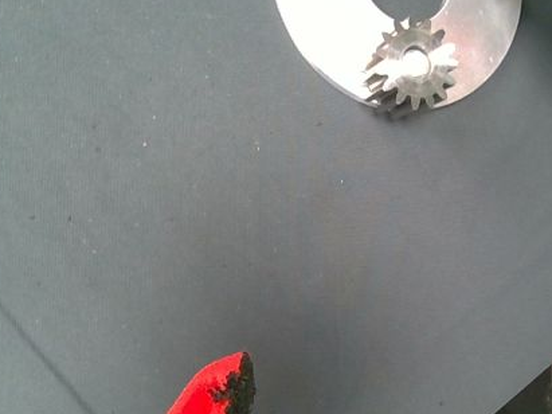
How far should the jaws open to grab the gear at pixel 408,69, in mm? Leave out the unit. 43
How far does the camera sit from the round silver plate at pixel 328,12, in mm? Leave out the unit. 251
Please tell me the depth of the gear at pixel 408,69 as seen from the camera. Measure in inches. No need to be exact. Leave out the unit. 10
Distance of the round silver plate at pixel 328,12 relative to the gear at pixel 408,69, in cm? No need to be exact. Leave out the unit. 5
